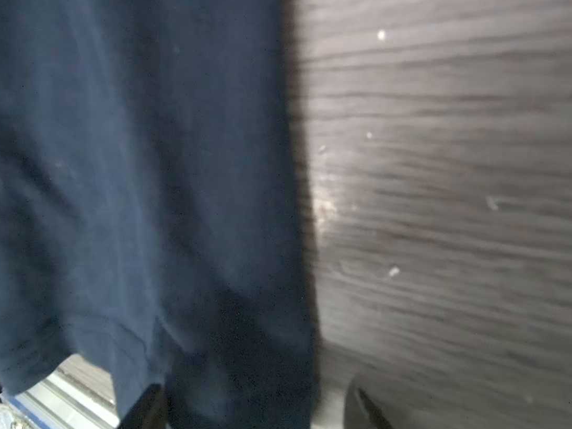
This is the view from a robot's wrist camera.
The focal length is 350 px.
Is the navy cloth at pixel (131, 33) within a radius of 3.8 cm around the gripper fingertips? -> No
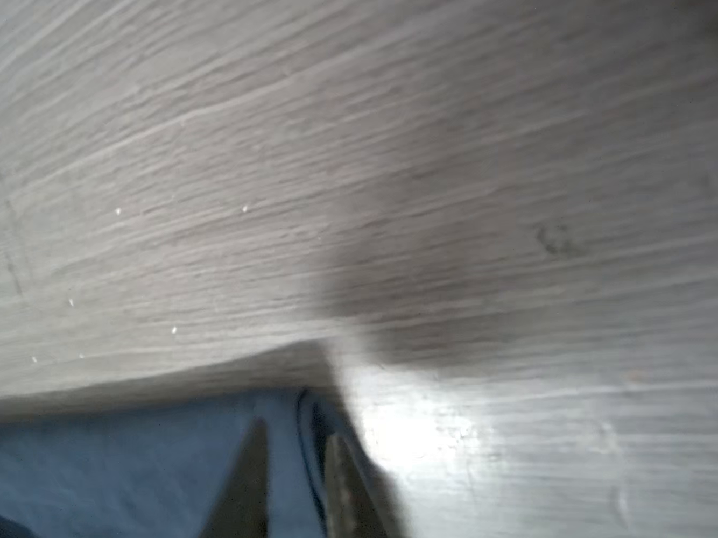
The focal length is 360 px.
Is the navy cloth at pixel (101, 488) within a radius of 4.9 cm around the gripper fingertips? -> No
